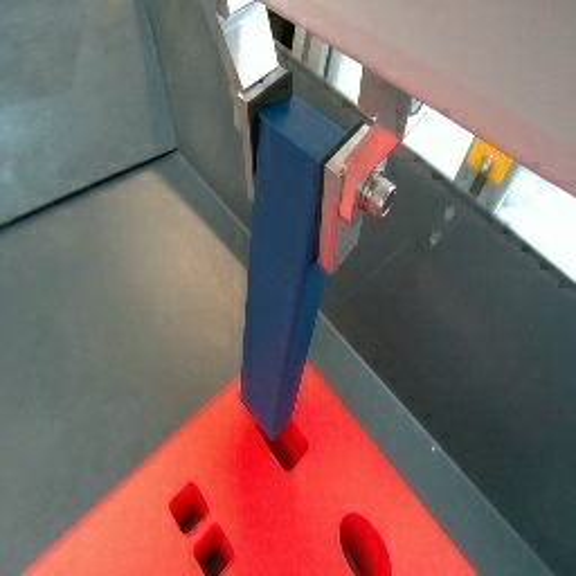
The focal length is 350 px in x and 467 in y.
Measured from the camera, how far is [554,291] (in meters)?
0.246

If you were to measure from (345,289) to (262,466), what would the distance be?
16.7 cm

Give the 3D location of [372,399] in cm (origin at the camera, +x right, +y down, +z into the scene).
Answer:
(8.6, 7.9, 33.2)

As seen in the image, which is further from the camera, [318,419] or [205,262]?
[205,262]

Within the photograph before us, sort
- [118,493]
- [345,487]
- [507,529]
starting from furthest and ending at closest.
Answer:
[507,529]
[345,487]
[118,493]

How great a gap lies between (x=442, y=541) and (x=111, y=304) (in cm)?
30.7

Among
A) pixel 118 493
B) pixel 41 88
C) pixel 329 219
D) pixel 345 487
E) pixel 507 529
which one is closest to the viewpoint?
pixel 329 219

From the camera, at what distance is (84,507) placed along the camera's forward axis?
0.243 m

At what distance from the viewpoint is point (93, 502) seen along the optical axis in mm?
246

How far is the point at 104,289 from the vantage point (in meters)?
0.338

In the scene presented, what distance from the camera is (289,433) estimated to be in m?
0.261

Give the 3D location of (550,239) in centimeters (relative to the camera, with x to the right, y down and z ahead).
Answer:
(24.7, -3.3, 32.0)

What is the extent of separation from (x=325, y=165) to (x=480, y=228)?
20.4 cm

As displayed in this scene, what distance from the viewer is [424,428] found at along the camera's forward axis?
325mm

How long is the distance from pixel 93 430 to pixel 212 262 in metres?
0.169

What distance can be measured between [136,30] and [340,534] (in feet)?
1.558

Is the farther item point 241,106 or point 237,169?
point 237,169

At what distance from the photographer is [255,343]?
0.619 ft

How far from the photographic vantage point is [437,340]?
304mm

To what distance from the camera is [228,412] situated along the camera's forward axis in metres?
0.247

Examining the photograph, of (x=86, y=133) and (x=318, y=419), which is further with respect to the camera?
(x=86, y=133)

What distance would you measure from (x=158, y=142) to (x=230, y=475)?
345 mm

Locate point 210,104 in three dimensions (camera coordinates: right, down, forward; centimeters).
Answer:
(-8.4, -16.2, 41.3)
